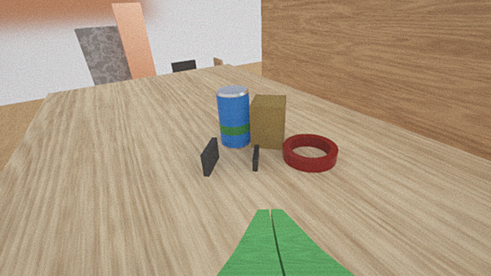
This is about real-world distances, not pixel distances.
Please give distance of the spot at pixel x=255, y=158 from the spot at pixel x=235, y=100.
11.5 cm

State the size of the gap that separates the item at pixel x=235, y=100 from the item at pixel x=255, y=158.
3.4 cm

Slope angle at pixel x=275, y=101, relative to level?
0 degrees

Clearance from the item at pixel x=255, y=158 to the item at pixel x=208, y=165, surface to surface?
7.1 cm

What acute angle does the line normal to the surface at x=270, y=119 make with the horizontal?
0 degrees

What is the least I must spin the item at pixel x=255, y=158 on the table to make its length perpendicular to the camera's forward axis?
84 degrees

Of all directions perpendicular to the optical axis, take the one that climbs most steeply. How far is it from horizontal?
61 degrees

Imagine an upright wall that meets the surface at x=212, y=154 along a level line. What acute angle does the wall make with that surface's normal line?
89 degrees

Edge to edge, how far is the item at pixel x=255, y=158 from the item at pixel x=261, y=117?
2.5 cm

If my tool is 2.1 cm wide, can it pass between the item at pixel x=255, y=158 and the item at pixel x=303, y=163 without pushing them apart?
yes

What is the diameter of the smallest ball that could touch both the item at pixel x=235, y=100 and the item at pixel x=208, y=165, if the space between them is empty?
3.3 cm

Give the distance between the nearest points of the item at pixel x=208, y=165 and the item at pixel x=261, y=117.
7.2 cm

